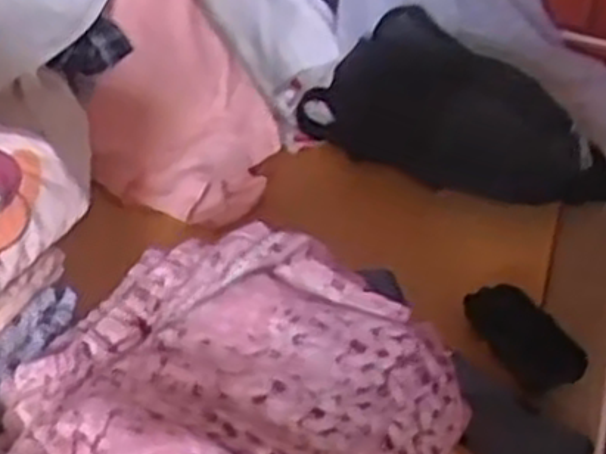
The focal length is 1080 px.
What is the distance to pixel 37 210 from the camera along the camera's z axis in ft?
2.26

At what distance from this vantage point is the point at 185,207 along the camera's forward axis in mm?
927

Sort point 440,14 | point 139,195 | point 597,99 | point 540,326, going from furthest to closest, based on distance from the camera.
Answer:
point 597,99 → point 440,14 → point 139,195 → point 540,326

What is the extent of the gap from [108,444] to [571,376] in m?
0.36

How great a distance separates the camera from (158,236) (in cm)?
97.2

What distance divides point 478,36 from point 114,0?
36.0 centimetres

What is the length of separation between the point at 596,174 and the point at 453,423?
385mm

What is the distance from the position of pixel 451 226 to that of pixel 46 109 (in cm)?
37.0

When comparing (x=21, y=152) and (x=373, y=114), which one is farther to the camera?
(x=373, y=114)

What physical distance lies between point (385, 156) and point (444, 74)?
0.306 ft

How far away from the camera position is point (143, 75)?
98.6cm

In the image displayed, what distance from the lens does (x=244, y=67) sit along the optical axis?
1.05 m

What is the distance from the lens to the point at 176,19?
3.333ft

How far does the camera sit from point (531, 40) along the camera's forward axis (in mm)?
1141

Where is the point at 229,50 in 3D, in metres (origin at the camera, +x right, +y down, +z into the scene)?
(-0.070, -0.168, 1.040)

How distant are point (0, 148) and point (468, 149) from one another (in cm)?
44.6

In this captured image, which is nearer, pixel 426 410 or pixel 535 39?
pixel 426 410

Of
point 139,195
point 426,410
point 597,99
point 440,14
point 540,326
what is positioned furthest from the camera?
point 597,99

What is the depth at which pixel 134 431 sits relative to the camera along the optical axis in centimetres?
61.2

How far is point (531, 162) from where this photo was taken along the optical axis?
0.98 meters

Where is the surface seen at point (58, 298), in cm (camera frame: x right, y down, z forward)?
(-16.6, 4.9, 74.1)

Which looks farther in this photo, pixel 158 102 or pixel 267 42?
pixel 267 42

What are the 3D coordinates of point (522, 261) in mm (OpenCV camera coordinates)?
(189, 30, 921)
